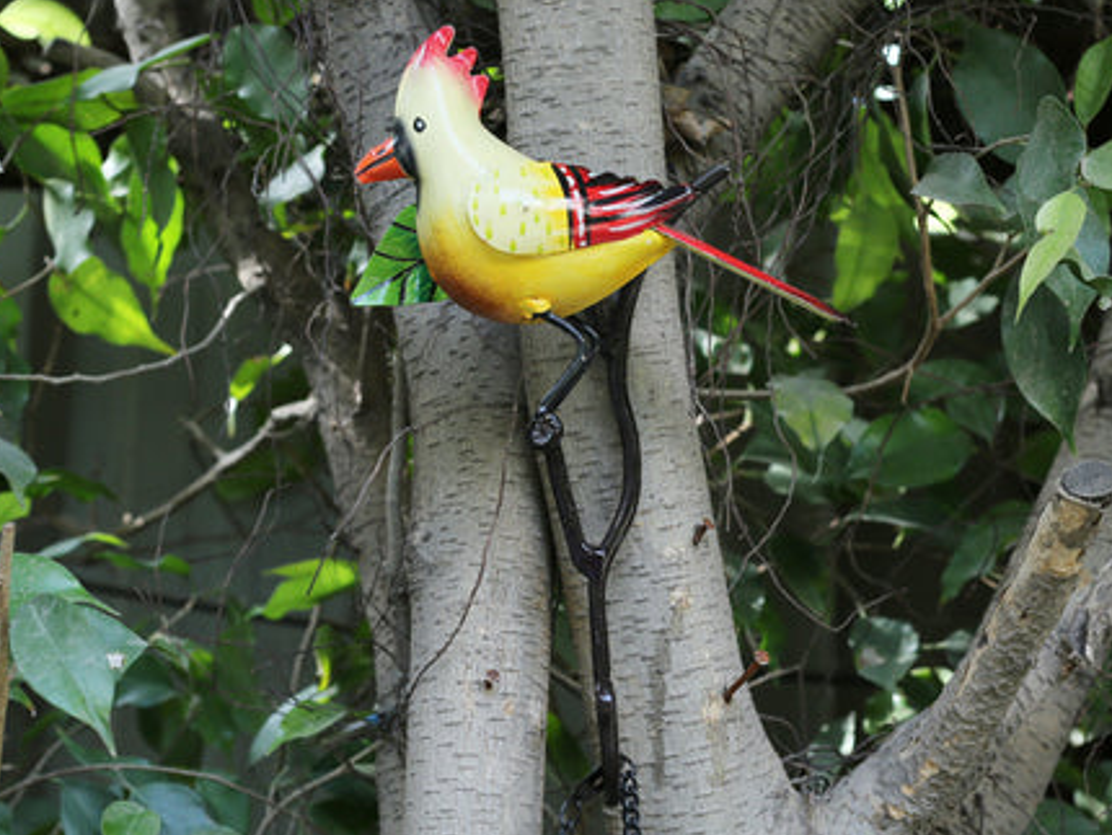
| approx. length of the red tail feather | 3 inches |
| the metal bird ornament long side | 7 inches |
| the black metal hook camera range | 39 inches |
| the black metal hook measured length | 8 inches |
